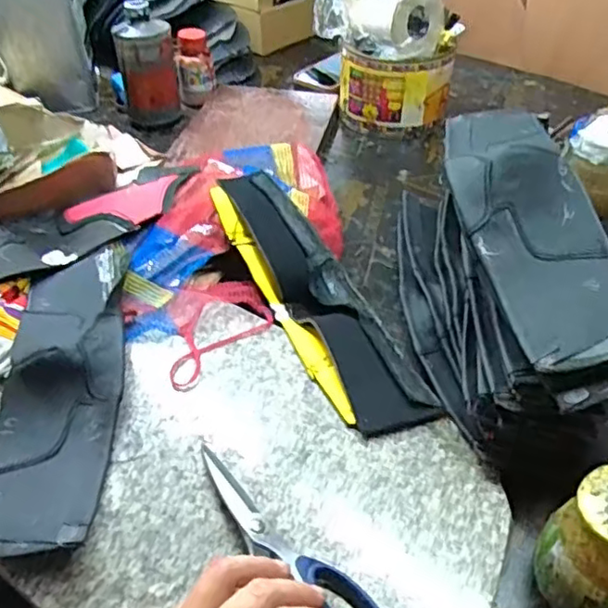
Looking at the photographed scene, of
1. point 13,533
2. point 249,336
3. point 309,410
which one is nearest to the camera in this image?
point 13,533

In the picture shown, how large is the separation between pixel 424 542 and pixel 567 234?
22.7 cm

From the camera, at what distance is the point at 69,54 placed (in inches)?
33.55

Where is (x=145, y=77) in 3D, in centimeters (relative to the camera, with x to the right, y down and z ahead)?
(-20.6, -29.3, 81.8)

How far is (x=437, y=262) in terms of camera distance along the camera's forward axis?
579 mm

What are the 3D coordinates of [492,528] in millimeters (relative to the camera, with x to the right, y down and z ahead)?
(121, 144, 401)

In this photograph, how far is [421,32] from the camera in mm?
774

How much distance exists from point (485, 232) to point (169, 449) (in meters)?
0.271

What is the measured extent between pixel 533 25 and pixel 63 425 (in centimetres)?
92.7

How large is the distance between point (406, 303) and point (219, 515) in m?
0.258

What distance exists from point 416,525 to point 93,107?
0.745 metres

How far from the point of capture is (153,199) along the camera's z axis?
64.5cm

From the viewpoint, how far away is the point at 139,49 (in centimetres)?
79.4

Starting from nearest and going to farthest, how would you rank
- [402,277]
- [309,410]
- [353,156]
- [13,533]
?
[13,533] < [309,410] < [402,277] < [353,156]

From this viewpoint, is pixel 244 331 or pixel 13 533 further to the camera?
pixel 244 331

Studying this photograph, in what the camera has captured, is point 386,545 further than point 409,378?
No

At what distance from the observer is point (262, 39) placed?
1031mm

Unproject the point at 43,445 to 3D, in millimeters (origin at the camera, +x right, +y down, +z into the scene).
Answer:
(-183, 99, 438)

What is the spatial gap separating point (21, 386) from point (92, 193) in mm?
274

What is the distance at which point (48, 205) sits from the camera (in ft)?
2.105

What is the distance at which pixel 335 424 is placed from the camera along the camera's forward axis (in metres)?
0.462

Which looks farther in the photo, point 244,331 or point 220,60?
point 220,60

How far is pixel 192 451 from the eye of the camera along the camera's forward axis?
443 mm
